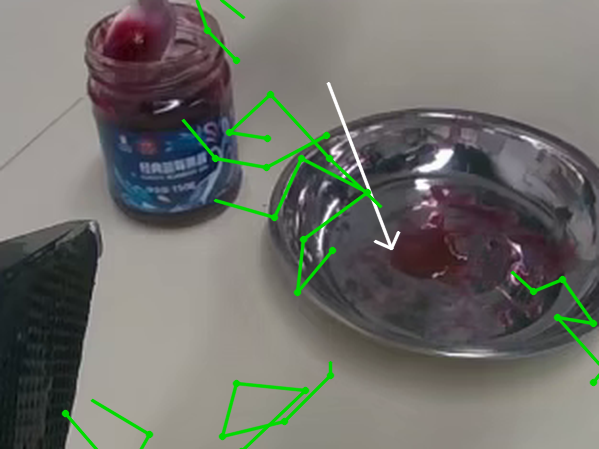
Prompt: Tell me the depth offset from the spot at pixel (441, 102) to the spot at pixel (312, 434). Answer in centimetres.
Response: approx. -13.6 centimetres

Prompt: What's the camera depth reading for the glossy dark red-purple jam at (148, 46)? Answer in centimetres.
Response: approx. 28.0 centimetres

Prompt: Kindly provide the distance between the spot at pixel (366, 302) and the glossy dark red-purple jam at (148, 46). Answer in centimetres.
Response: approx. 12.5 centimetres

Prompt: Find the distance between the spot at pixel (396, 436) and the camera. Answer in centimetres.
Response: approx. 24.3 centimetres

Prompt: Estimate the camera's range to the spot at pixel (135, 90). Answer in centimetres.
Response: approx. 27.6 centimetres

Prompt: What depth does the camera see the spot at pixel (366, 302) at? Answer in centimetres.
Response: approx. 28.1 centimetres

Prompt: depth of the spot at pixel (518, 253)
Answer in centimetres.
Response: approx. 29.7 centimetres

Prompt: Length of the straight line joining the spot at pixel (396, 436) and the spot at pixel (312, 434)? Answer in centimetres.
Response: approx. 2.6 centimetres

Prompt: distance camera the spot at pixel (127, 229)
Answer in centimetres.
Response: approx. 31.5 centimetres

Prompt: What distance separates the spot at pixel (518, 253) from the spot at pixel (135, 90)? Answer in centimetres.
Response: approx. 15.8 centimetres

